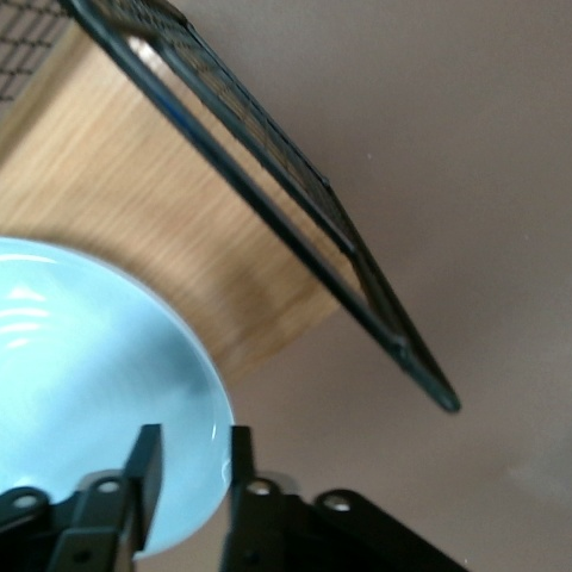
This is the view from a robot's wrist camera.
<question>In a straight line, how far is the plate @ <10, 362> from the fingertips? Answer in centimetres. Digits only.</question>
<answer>11.2</answer>
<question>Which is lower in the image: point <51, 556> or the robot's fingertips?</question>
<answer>point <51, 556></answer>
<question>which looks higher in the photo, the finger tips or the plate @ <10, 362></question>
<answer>the plate @ <10, 362></answer>
